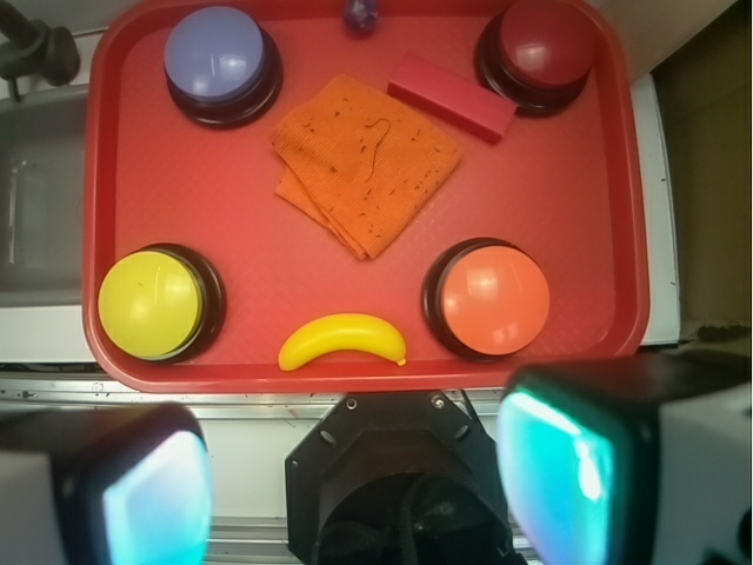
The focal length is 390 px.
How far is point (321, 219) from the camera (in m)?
0.275
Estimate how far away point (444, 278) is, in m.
0.256
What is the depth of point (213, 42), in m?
0.251
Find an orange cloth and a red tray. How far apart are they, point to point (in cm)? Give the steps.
Orange cloth: at (367, 159), depth ≈ 27.0 cm
Red tray: at (555, 191), depth ≈ 28.6 cm
Offset across the image ≈ 14.3 cm
Depth offset = 28.6 - 27.0 = 1.6 cm
Distance = √(offset across the image² + depth offset²) = √(14.3² + 1.6²) = 14.4 cm
